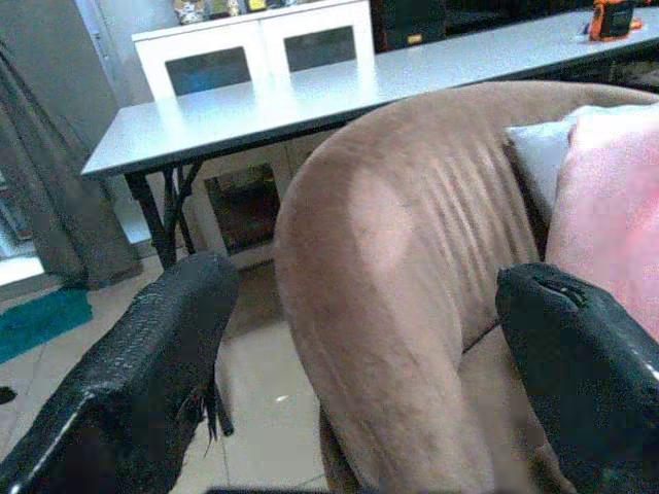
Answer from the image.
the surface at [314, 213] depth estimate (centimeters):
48.0
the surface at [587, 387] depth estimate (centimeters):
7.0
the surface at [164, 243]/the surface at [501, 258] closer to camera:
surface at [501, 258]
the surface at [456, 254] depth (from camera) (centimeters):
59.9
